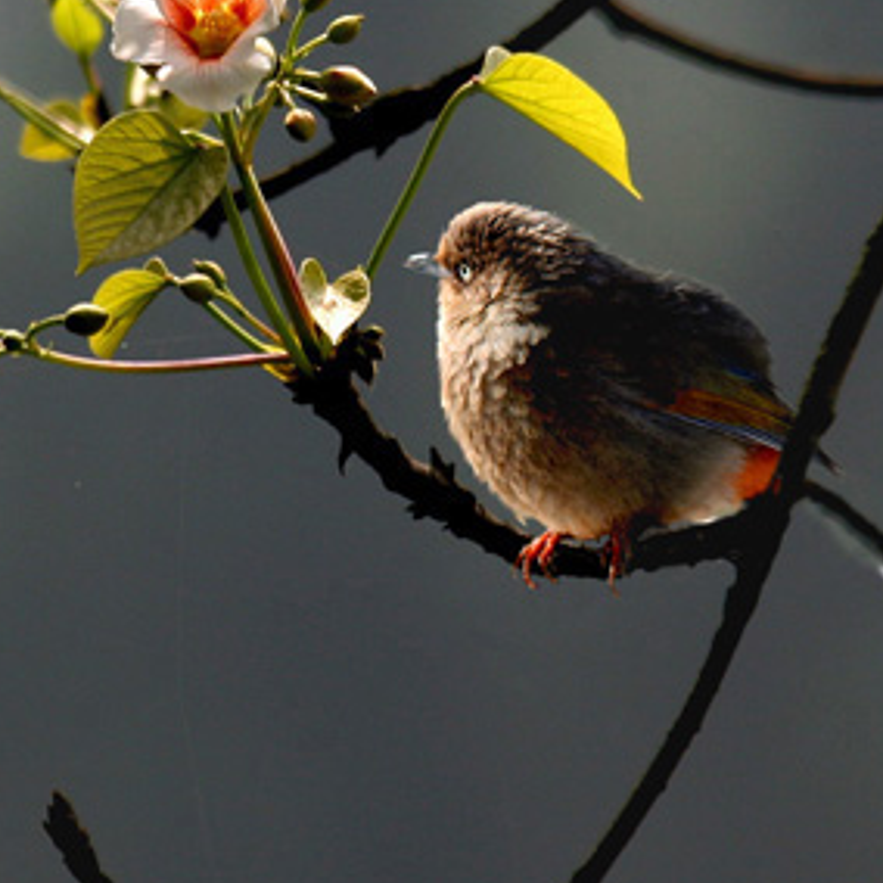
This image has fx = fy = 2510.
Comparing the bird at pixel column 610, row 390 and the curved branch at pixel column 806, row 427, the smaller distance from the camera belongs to the curved branch.
